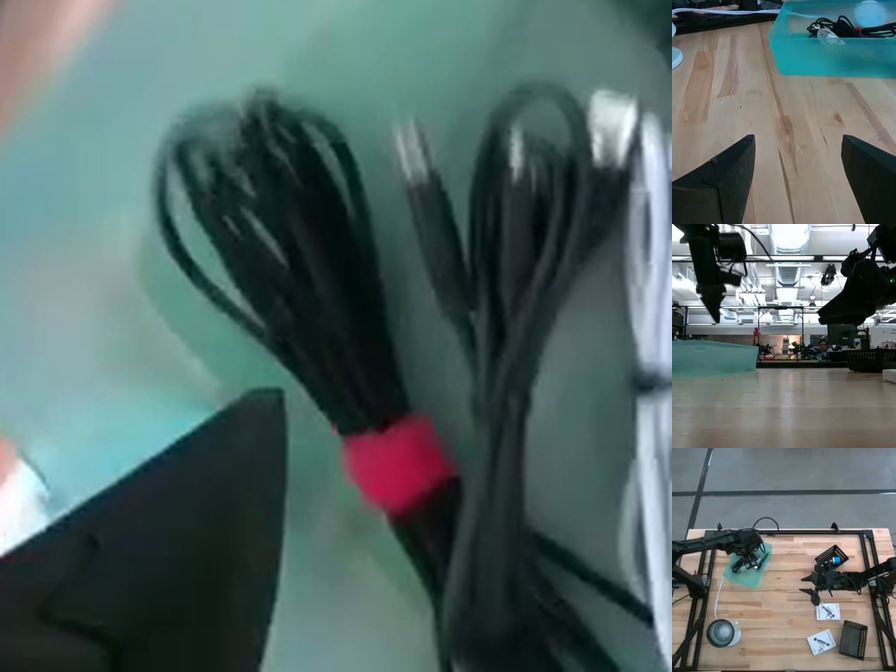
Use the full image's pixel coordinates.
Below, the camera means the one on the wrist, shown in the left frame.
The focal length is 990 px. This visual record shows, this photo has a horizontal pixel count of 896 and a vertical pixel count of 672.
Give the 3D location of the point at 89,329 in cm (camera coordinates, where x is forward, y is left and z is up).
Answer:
(28.2, 6.9, 0.2)

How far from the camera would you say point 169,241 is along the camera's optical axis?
0.891 ft

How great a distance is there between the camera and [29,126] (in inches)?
11.63

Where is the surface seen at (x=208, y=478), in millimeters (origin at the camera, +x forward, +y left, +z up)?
(83, 10, -12)

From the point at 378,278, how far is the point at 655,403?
3.04 inches

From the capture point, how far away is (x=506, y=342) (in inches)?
9.08

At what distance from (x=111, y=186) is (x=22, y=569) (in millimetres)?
229

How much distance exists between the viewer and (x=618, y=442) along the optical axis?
24.6 centimetres

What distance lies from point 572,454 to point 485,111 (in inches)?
3.55

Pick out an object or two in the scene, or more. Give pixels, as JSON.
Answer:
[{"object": "white cable", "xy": [667, 284]}]

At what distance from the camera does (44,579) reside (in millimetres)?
67

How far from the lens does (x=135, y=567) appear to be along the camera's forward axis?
68 mm

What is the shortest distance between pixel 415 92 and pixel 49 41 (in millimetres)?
115

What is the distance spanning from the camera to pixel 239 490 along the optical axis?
0.083 metres

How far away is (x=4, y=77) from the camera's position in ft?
0.980
